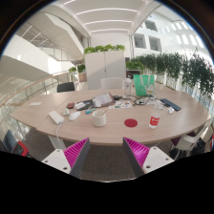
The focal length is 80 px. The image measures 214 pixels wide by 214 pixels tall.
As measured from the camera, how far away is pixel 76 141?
0.422 metres

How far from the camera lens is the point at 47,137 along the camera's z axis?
1.395 metres

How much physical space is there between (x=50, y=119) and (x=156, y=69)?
13.872ft

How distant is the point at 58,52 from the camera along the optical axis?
12.030ft

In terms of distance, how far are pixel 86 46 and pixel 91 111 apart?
7.377m

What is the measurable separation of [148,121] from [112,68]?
110.35 inches

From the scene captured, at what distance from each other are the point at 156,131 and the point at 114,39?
283.23 inches

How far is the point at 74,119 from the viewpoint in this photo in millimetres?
592

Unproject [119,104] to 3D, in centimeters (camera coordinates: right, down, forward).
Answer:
(11.6, -1.8, 77.9)

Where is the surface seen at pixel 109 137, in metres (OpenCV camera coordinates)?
(0.010, 0.169, 0.426)

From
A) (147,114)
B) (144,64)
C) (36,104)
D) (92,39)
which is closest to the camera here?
(147,114)

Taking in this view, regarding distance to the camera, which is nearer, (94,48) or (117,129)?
(117,129)

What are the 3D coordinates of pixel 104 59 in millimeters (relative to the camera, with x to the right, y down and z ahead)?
(-106, -1721, 2733)

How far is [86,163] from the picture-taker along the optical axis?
0.986 meters

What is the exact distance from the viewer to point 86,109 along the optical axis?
28.87 inches

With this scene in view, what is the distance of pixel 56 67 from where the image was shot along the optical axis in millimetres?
3646

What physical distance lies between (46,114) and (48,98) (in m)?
0.637

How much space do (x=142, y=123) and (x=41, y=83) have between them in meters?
4.309

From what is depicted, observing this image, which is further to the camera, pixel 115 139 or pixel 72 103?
pixel 72 103

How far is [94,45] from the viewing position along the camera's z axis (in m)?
5.469

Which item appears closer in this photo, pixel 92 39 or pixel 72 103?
pixel 72 103

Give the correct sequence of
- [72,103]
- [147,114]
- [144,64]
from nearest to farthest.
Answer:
[147,114], [72,103], [144,64]

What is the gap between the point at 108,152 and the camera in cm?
117.5
